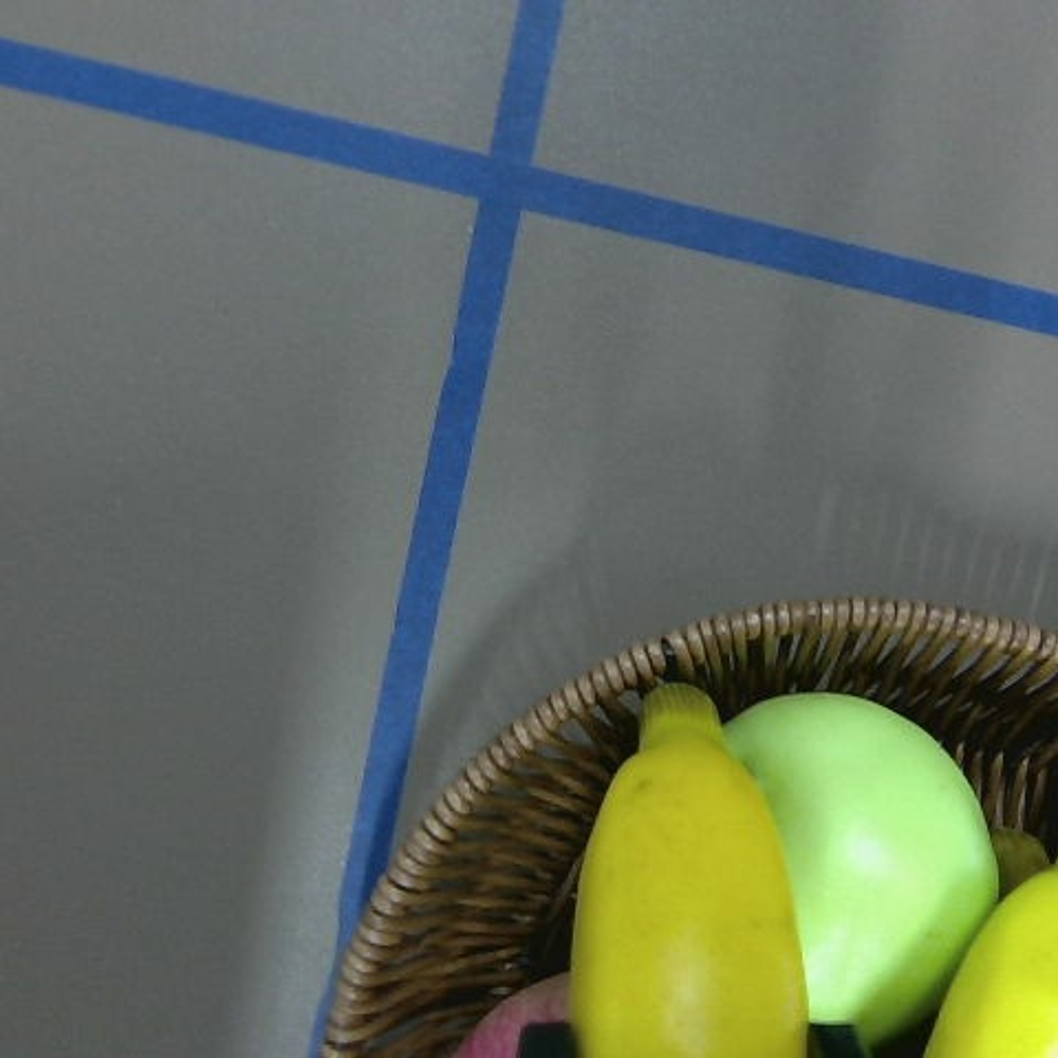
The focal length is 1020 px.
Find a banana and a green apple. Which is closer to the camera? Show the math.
Banana: pixel (684, 953), depth ≈ 14.3 cm
Green apple: pixel (887, 838), depth ≈ 17.6 cm
Compare the depths: 14.3 < 17.6
Closer: banana
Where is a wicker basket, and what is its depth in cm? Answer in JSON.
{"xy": [463, 924], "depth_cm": 21.8}
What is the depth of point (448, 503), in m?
0.242
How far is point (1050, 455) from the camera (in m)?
0.254
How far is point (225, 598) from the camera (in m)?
0.239
